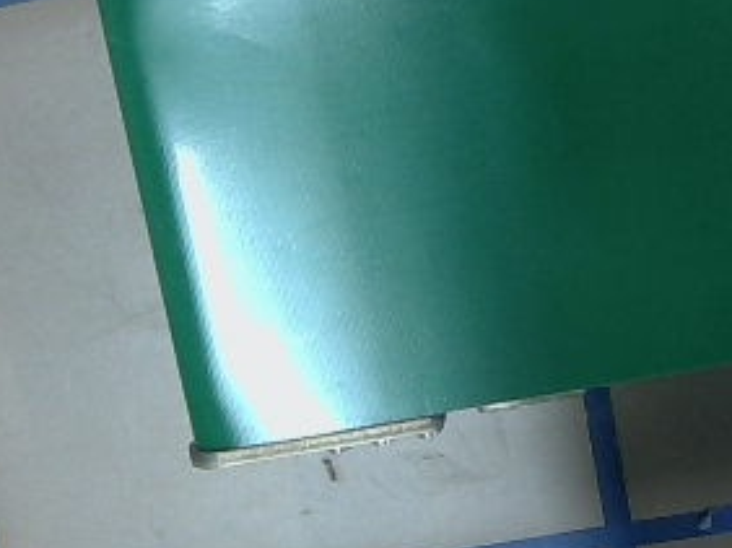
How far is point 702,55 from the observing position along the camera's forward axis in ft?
1.13

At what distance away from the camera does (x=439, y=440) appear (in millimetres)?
449

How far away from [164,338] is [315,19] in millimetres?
153

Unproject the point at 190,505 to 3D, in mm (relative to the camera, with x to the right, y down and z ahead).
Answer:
(-65, 86, 465)

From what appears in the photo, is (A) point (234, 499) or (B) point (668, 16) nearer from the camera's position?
(B) point (668, 16)

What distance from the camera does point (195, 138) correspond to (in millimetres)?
364

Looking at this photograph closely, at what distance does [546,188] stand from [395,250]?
0.161 ft

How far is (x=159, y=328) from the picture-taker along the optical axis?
1.485ft

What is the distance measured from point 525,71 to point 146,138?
0.12 m

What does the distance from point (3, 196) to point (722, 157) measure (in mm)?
258

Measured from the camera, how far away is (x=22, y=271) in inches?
17.87

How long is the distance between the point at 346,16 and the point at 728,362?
0.503 ft

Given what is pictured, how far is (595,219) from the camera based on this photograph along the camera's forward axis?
1.164ft

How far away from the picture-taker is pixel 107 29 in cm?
36.3

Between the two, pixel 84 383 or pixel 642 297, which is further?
pixel 84 383

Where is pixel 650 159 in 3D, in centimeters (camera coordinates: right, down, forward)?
(8.4, -3.4, 35.0)

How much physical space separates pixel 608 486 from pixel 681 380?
0.158ft

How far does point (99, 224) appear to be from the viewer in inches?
17.60

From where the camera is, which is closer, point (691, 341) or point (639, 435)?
point (691, 341)

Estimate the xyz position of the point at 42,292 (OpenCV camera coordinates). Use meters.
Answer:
(-0.119, 0.006, 0.455)

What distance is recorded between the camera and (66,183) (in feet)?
1.46

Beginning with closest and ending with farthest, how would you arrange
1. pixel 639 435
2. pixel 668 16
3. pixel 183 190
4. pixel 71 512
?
pixel 668 16
pixel 183 190
pixel 639 435
pixel 71 512

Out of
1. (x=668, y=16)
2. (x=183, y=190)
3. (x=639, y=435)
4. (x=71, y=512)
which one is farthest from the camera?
(x=71, y=512)
